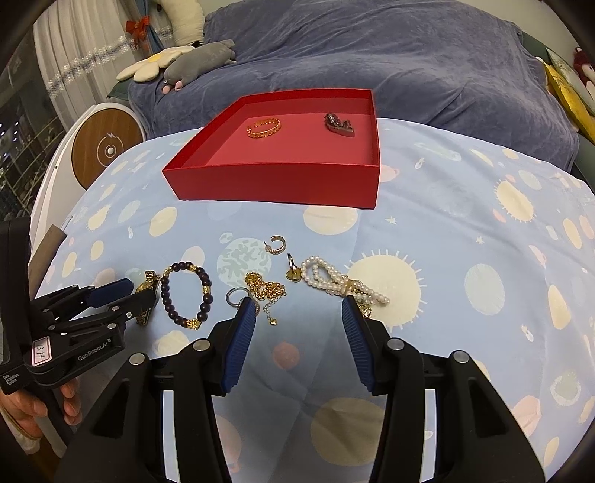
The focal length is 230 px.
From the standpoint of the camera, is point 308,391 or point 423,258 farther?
point 423,258

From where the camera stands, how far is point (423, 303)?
14.9cm

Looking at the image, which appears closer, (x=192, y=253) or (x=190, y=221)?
(x=192, y=253)

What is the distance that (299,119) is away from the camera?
35.7 cm

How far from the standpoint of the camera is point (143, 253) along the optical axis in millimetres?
224

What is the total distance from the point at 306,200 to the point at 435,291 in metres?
0.144

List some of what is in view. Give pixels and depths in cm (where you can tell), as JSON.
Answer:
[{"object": "hoop earring", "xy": [277, 242]}, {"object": "gold chain", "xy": [266, 287]}, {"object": "red box", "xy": [275, 186], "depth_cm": 21.7}, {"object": "blue-grey blanket", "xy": [408, 66], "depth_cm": 58.0}, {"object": "pearl bracelet", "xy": [327, 278]}, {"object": "gold bangle", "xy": [263, 127]}]

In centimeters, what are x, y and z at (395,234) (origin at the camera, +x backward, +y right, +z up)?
(-19.0, 8.6, 0.6)

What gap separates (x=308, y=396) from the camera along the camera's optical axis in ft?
0.408

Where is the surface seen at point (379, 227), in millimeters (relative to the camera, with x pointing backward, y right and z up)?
(-198, 74, 13)

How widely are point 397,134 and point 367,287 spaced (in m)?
0.250

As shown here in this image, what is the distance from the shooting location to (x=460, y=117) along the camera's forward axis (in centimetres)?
55.4

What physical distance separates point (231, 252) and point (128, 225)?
0.629 ft

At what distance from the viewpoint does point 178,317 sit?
0.168m

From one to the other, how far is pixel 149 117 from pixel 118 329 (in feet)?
4.207

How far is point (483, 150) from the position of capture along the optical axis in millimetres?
253

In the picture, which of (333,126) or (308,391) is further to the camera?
(333,126)

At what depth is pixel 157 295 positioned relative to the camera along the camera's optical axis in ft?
0.612
